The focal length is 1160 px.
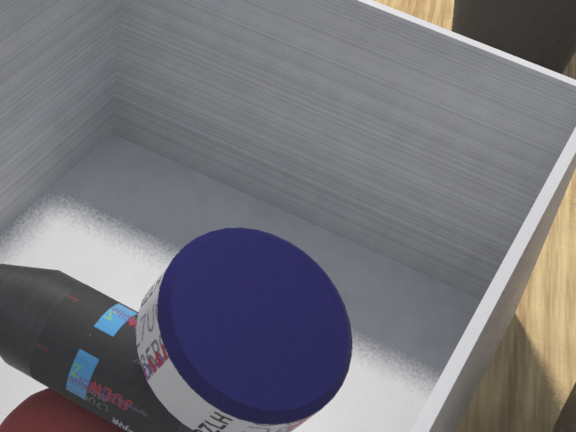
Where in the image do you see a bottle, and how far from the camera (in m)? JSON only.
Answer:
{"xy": [57, 335], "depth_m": 0.492}

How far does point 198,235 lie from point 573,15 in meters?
0.35

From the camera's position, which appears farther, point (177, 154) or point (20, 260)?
point (177, 154)

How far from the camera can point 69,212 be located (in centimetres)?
72.9

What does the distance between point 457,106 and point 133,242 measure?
8.45 inches

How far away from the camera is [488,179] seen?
0.68 meters

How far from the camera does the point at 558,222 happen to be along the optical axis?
2.637ft

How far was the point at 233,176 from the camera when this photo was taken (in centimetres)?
76.5

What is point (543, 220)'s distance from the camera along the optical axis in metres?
0.56

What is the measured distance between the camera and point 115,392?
1.595 ft

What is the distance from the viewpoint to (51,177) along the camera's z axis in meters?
0.74

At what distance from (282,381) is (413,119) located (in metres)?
0.27

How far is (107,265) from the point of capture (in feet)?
2.29

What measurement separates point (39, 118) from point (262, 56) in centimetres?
13.8

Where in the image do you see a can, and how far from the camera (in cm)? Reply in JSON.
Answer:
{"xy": [243, 334], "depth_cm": 45.5}

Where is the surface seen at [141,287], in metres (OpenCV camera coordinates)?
(-0.087, 0.042, 0.690)

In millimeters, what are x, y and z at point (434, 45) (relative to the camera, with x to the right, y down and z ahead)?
(81, -94, 643)
